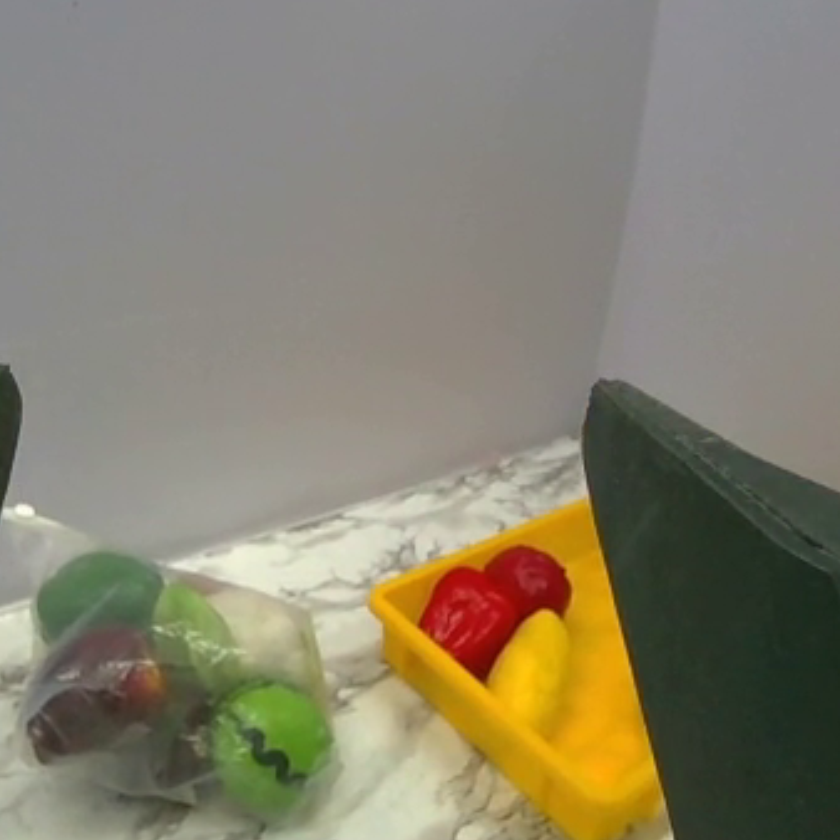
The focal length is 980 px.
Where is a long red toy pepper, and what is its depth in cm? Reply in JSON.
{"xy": [470, 617], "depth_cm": 75.3}
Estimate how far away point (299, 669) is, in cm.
68.1
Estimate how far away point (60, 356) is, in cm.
78.2
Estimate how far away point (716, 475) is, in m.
0.103
